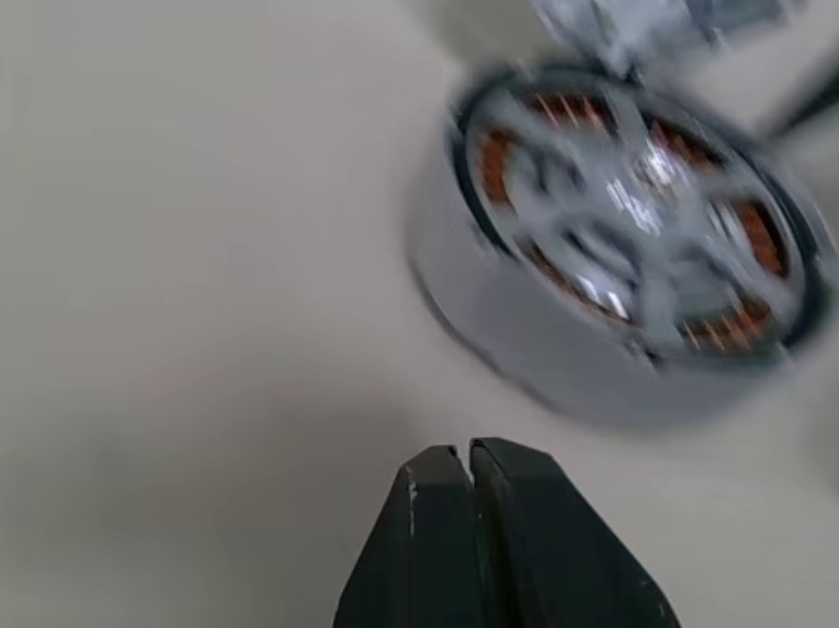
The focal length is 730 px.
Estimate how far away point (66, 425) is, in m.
0.11
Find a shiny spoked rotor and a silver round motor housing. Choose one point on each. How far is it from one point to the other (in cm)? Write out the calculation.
Shiny spoked rotor: at (634, 213), depth ≈ 15.4 cm
Silver round motor housing: at (627, 259), depth ≈ 14.7 cm
Offset across the image ≈ 1.2 cm
Depth offset = 15.4 - 14.7 = 0.7 cm
Total distance = sqrt(offset across the image^2 + depth offset^2) = sqrt(1.2^2 + 0.7^2) = 1.4 cm
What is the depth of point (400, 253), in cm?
15.3
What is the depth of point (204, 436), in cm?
11.9
